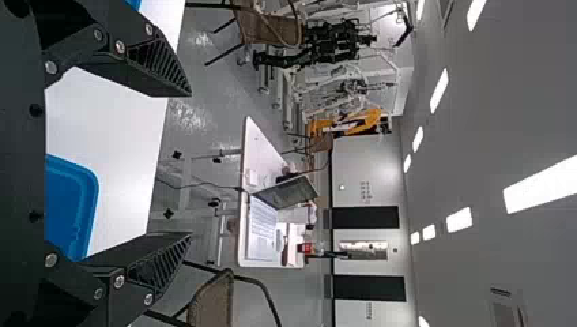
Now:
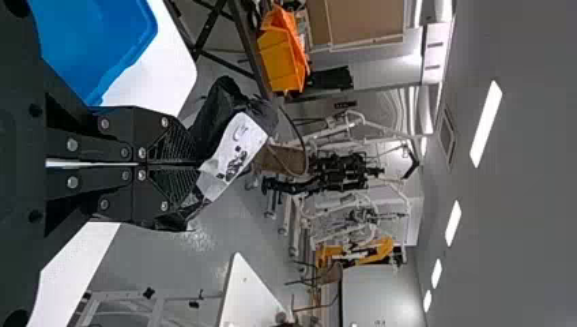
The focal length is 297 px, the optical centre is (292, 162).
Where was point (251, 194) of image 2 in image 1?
[243, 69]
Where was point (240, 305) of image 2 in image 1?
[255, 158]
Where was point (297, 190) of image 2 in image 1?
[289, 63]
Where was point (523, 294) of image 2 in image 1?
[488, 149]
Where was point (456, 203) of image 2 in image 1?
[445, 71]
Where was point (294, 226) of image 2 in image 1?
[287, 101]
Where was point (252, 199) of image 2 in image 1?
[245, 74]
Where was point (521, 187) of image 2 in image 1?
[510, 50]
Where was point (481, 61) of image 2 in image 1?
out of view
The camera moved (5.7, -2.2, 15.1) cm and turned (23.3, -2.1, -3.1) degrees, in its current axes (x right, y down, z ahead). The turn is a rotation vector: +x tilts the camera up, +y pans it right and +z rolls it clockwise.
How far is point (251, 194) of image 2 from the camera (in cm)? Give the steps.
Same point in image 1: (243, 69)
Lens distortion: small
Without the rotation = (243, 69) rotated by (-23.3, 2.1, 3.1) degrees = (258, 191)
Shift in x = 258 - 251 = 7 px, too small to triangulate
Depth ≈ 317.3 cm
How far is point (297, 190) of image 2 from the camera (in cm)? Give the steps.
Same point in image 1: (289, 63)
Lens distortion: small
Without the rotation = (289, 63) rotated by (-23.3, 2.1, 3.1) degrees = (302, 187)
Shift in x = 302 - 297 = 5 px, too small to triangulate
Depth ≈ 338.6 cm
